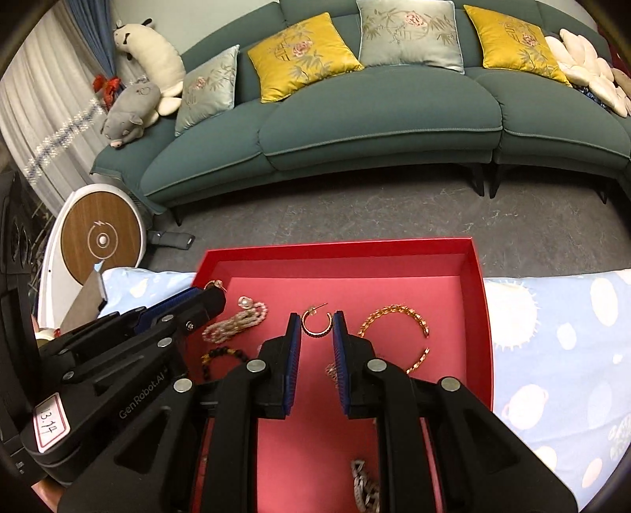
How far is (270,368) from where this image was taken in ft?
0.257

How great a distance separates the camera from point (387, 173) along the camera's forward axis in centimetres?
91.2

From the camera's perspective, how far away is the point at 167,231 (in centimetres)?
120.6

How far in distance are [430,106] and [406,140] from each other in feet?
0.382

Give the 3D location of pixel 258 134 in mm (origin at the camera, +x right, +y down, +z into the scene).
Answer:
(-174, -370, 662)

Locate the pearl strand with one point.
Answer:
[236,324]

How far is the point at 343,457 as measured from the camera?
0.416 ft

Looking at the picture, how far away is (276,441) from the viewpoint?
146 mm

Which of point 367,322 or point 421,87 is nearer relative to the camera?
point 367,322

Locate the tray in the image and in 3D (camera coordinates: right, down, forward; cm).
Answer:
(478, 276), at (10.6, 1.3, 13.2)

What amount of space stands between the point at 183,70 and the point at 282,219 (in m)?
1.266

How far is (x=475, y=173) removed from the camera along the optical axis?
65.4 centimetres

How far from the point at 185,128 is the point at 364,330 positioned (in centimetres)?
128.2

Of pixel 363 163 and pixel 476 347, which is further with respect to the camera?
pixel 363 163

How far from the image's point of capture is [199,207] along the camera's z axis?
1233 millimetres

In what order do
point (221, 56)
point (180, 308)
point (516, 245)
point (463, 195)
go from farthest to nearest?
1. point (221, 56)
2. point (463, 195)
3. point (516, 245)
4. point (180, 308)

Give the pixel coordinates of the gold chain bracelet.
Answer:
(398, 334)

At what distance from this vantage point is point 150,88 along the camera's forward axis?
834mm

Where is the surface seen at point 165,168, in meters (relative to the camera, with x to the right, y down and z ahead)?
(-0.622, -0.361, 0.818)

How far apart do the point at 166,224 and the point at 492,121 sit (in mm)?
1594
